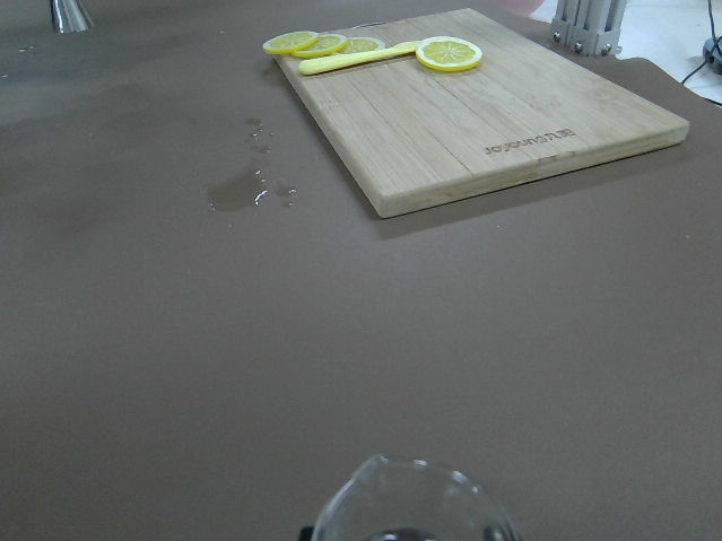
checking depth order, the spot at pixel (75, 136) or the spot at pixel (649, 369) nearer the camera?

The spot at pixel (649, 369)

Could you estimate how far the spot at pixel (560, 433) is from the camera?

21 centimeters

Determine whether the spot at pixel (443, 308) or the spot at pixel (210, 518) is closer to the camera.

The spot at pixel (210, 518)

